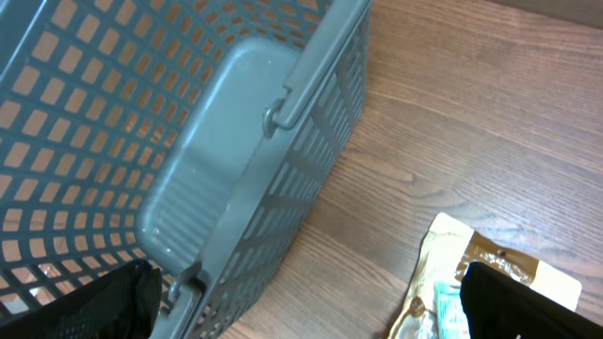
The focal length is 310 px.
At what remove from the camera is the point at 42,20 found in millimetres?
275

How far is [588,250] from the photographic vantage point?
0.328 metres

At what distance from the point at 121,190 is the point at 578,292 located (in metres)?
0.559

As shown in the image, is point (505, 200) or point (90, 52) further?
point (505, 200)

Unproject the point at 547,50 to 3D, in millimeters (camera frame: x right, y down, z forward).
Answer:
(302, -147, 371)

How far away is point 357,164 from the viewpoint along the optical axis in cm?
41.2

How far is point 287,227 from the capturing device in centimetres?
31.4

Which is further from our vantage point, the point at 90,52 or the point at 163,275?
the point at 163,275

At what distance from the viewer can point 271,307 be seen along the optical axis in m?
0.413

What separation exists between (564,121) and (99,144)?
1.810ft

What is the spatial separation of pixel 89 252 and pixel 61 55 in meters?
0.229

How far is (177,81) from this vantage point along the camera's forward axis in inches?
16.35

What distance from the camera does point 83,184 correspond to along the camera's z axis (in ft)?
1.201

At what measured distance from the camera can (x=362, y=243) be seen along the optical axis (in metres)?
0.394

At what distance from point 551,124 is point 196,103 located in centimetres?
46.8

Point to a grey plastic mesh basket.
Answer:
(236, 169)

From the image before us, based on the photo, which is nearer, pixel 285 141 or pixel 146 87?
pixel 285 141

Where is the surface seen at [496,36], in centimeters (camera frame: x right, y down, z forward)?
(25.0, -17.3, 39.1)
